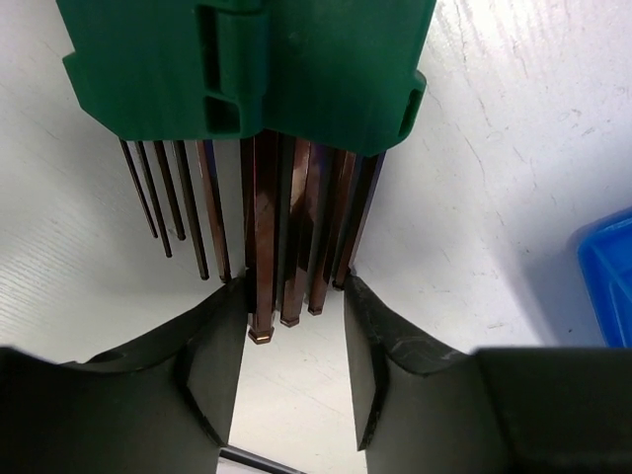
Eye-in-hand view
Question: If the camera rolled a half turn around its lens axis, which side of the image would the blue tray @ [604, 252] be on, right or left?
Answer: left

Question: Could the gripper sweep through the whole right half of the photo and hit the part of the blue tray @ [604, 252]?
Answer: yes

